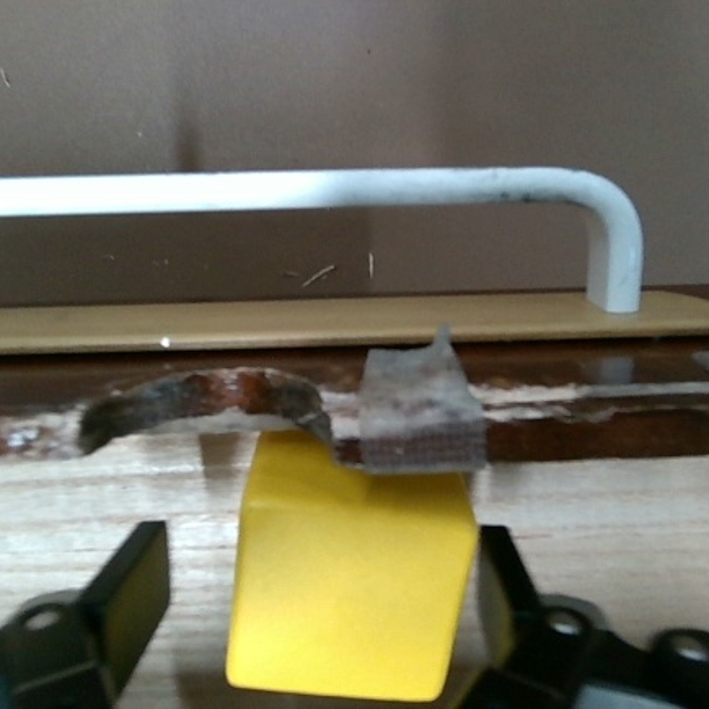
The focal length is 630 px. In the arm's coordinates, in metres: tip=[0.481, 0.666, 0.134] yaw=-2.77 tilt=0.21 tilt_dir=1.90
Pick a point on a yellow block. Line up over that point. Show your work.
Yellow block: pixel (354, 561)
Going straight down, the gripper lands at: (329, 549)
Gap right in the picture ≈ 0.007 m
Gap up in the picture ≈ 0.016 m
Picture right, in the arm's axes = (cos(yaw), sin(yaw)) = (cos(-2.77), sin(-2.77)) = (-0.932, -0.363)
Picture up, in the arm's axes = (-sin(yaw), cos(yaw)) = (0.363, -0.932)
Move = gap right × picture right + gap up × picture up = 0.007 × (-0.932, -0.363) + 0.016 × (0.363, -0.932) = (-0.001, -0.017) m
Target = tip + move = (0.481, 0.666) + (-0.001, -0.017) = (0.480, 0.649) m
Distance to move = √((-0.001)² + (-0.017)²) = 0.017 m
Lined up already (within 0.02 m)? 0.017 < 0.02, so yes
